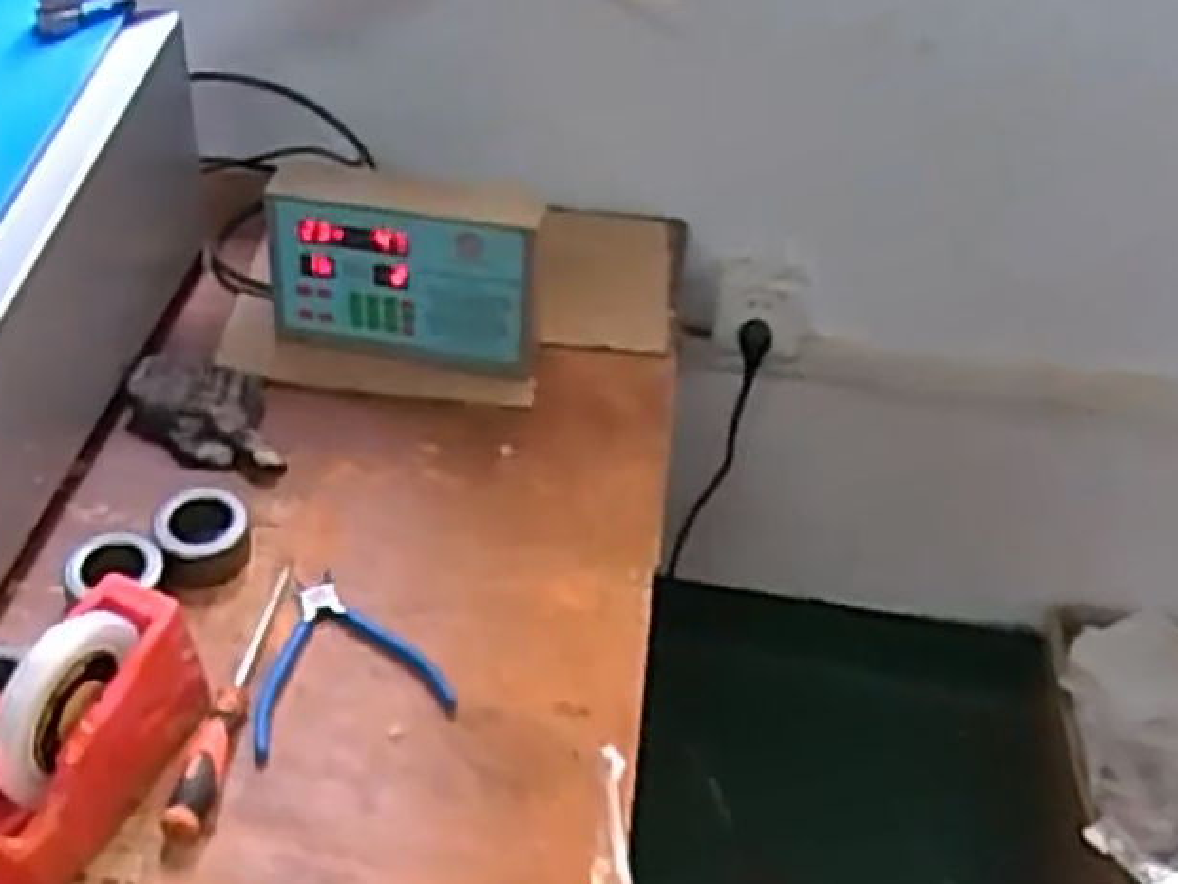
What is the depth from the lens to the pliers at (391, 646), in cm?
90.3
